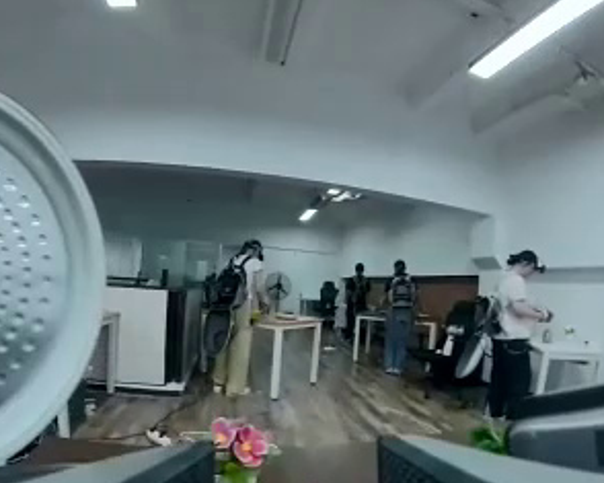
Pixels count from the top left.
How far off is point (255, 225) from whoever took this picture? 5.30 m
Point (229, 40) and point (498, 410): which is further from the camera? point (229, 40)
am i right that point (97, 360) is further from camera than point (309, 142)
Reply YES or NO. NO
What is the depth value of point (436, 29)? 2.45 m
how far away is point (498, 410) from point (309, 142) 3.03 m
Estimate how far from the lens point (253, 23) is. 2.70 m
Compute the norm of the vector from point (253, 23) to point (436, 29). 1.66 m
